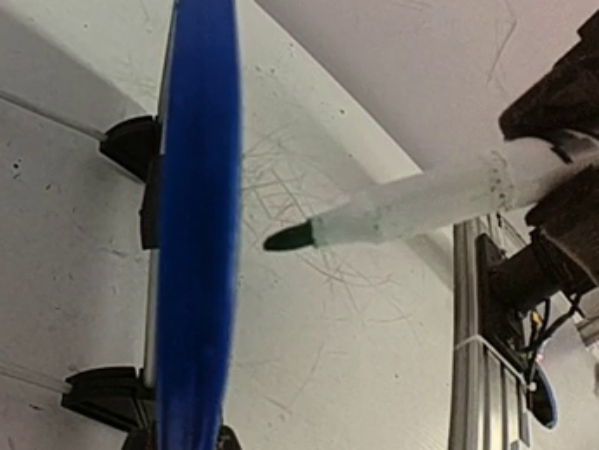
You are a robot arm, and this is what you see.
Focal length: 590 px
the surface at (113, 94)/the surface at (582, 262) closer to camera:
The surface at (582, 262)
the surface at (255, 132) distance from viewpoint:
48.1 centimeters
the surface at (128, 137) range from camera:
33.0 centimeters
the surface at (317, 37) z-depth:
71.9 centimeters
camera-nearest of the surface at (428, 127) and the surface at (409, 231):
The surface at (409, 231)
true distance the surface at (128, 137) to the surface at (428, 127):
50.3 centimeters
